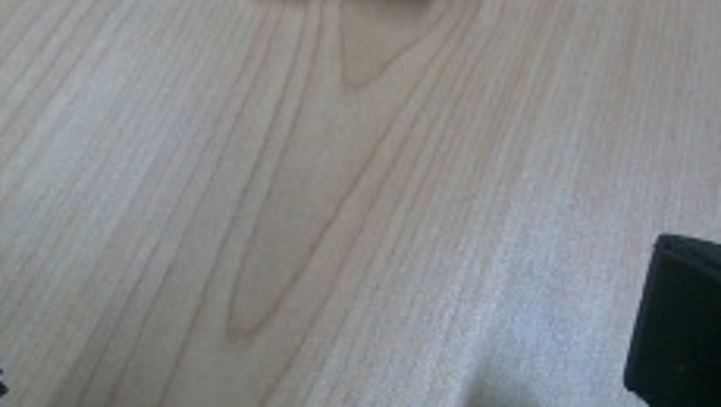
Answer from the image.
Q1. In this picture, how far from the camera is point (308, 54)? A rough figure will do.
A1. It's about 15 cm away.

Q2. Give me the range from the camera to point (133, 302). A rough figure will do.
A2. That's 11 cm.

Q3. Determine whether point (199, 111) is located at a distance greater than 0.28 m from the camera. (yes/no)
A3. No.

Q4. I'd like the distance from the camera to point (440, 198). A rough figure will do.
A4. Somewhere near 13 cm.

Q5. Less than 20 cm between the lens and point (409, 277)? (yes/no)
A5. Yes.

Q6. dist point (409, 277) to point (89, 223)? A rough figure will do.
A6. I get 6 cm.

